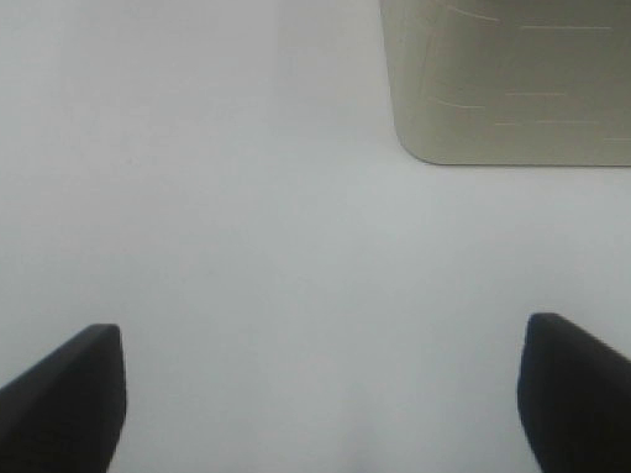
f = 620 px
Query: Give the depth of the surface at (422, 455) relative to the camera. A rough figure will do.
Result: Around 334 millimetres
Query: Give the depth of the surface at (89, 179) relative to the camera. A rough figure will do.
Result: Around 419 millimetres
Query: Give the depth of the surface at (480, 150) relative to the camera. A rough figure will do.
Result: Around 406 millimetres
